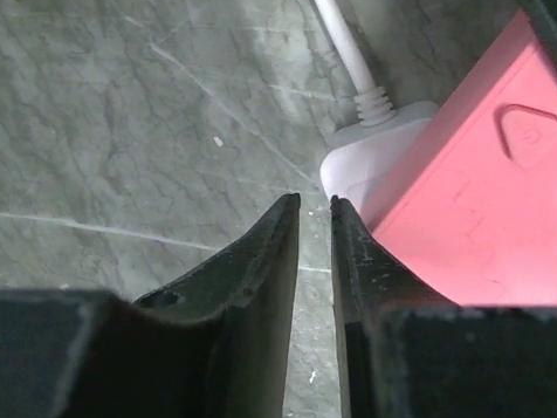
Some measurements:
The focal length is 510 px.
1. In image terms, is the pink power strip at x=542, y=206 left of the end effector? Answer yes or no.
no
